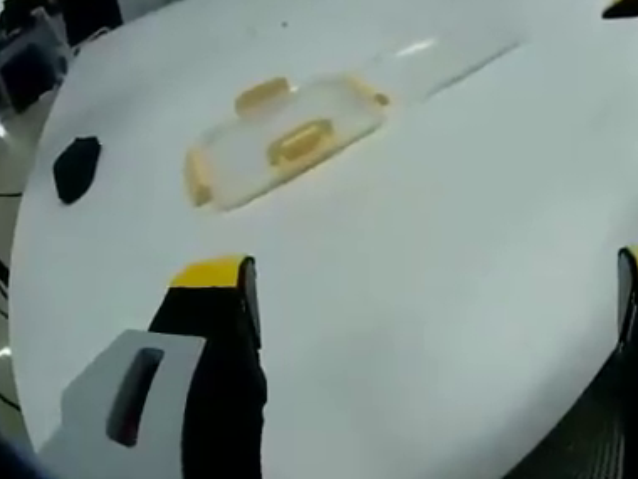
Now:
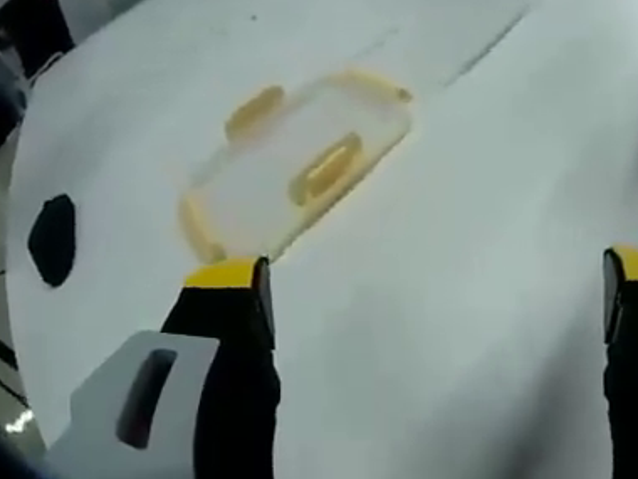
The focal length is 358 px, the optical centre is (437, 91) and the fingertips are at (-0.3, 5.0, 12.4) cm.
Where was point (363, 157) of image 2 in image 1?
[334, 138]
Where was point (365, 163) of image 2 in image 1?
[336, 144]
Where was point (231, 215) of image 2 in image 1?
[223, 168]
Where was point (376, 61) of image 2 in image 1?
[372, 70]
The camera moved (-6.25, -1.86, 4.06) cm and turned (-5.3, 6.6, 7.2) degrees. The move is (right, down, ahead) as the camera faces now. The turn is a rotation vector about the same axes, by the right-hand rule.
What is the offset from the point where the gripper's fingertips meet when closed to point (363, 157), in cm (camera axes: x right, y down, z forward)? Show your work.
In image 1: (334, 138)
Lens distortion: small
Without the rotation = (334, 138) rotated by (5.3, -6.6, -7.2) degrees = (294, 121)
Shift in x = 294 - 363 = -69 px
Pixels from centre = 294 - 437 = -143 px
Depth = (focal length · move right - pixels from centre · move ahead) / shift = (358 · (-6.25) - (-143) · 4.06) / (-69) = (-2237.5 - (-580.58)) / (-69) = -1656.92 / (-69) = 24.0 cm
Right of the camera = (x - centre x) · depth / focal length = (363 - 437) · 24.0 / 358 = -5.0 cm
Down from the camera = (y - centre y) · depth / focal length = (157 - 91) · 24.0 / 358 = 4.4 cm
From the fingertips = (right, down, depth) - fingertips = (-5.0, 4.4, 24.0) - (-0.3, 5.0, 12.4) = (-4.7, -0.6, 11.6) cm
If I closed now, would that point be between the fingertips? no
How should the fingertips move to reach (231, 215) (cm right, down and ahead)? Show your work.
In image 1: (223, 168)
Lens distortion: too large to triangulate
Depth ≈ 21.0 cm
Right of the camera ≈ -14.5 cm
Down from the camera ≈ 8.7 cm
From the fingertips = (right, down, depth) - fingertips = (-14.5, 8.7, 21.0) - (-0.3, 5.0, 12.4) = (-14.2, 3.7, 8.6) cm
If I closed now, would that point be between the fingertips? no
